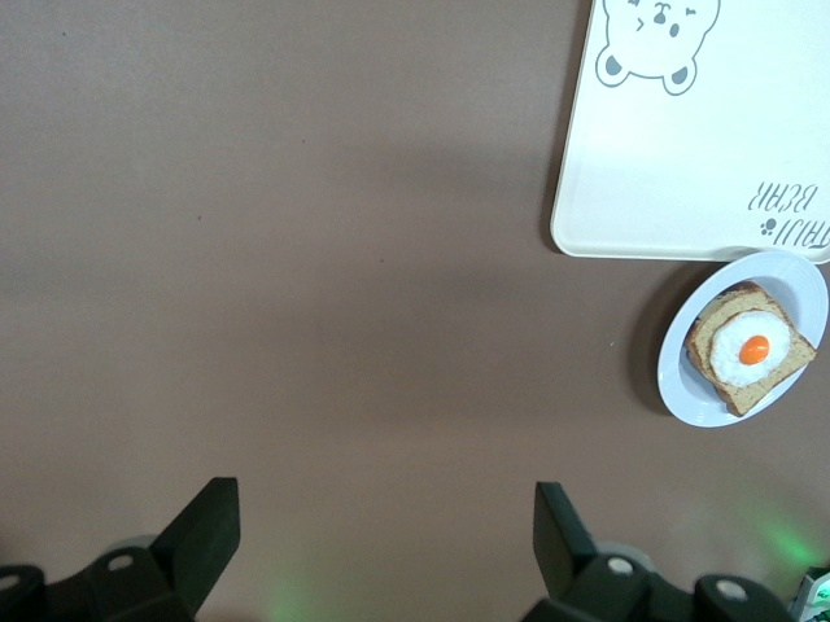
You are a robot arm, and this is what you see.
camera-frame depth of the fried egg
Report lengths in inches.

21.6 inches

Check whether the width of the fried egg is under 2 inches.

no

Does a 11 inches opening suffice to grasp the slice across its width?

yes

